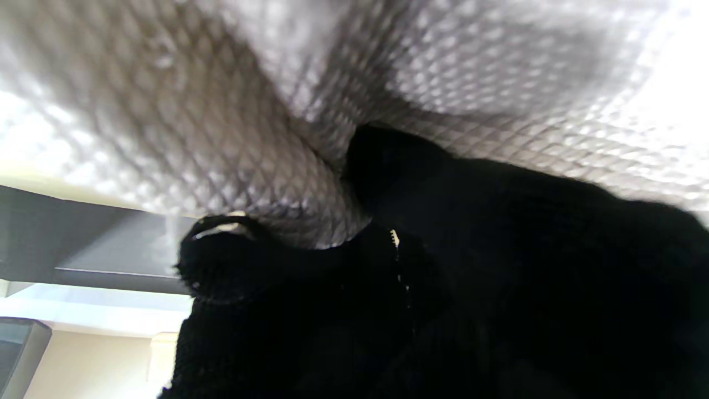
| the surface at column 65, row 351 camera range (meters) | 0.46 |
